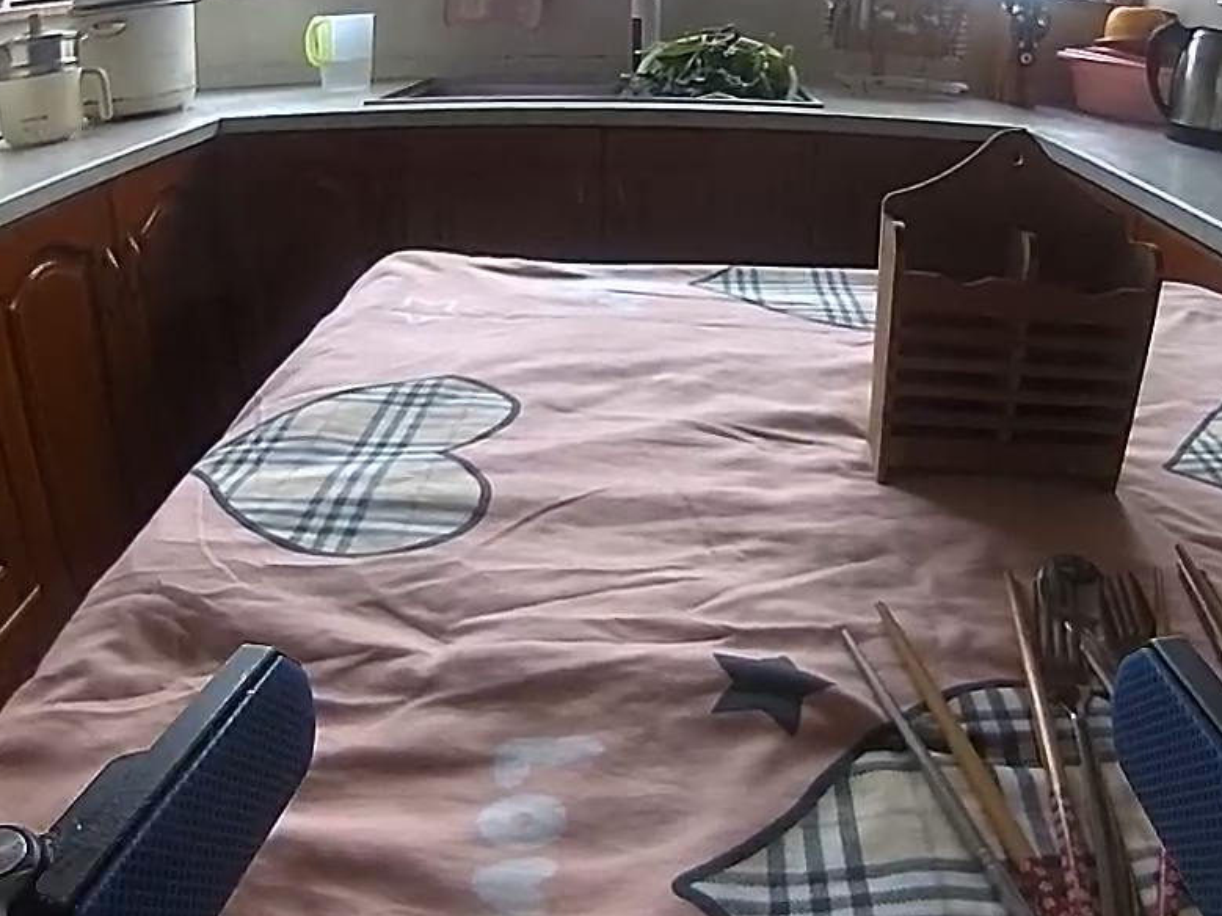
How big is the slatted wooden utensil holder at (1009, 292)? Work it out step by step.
Physical size ≈ 19.1 cm
Opposite edges: (1008, 476), (1027, 133)
Size in the image = sqrt((1027 - 1008)^2 + (476 - 133)^2) = 344 px
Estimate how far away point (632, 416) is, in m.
0.572
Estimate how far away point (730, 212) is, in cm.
162.1
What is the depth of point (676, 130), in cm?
156.7
